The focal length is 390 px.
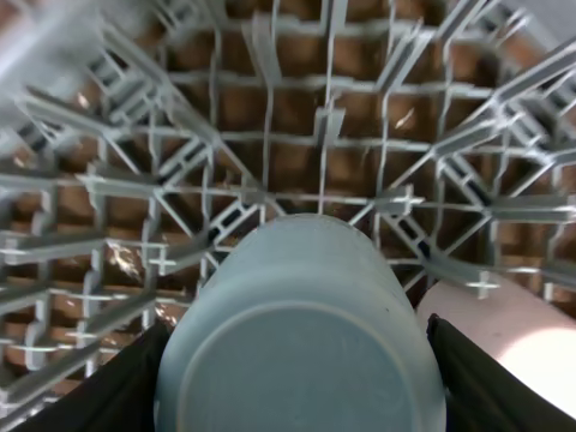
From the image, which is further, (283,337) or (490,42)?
(490,42)

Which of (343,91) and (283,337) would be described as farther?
(343,91)

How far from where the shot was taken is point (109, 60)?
25.2cm

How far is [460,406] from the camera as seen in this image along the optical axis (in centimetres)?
8.2

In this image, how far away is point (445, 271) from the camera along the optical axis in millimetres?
216

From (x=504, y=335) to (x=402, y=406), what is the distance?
11.8cm

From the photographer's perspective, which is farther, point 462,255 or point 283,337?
point 462,255

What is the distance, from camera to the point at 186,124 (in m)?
0.252

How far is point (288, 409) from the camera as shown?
0.072m

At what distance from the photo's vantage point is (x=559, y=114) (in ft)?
0.811

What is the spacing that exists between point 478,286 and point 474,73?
152 millimetres

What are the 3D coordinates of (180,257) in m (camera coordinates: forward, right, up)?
(0.242, -0.066, -0.026)

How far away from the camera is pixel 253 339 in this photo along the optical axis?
0.072 m

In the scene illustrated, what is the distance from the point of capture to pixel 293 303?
0.071 meters

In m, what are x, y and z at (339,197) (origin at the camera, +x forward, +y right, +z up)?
(0.255, 0.033, 0.012)

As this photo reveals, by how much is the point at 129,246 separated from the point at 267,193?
0.102m

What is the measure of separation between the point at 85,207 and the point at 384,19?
23.5cm
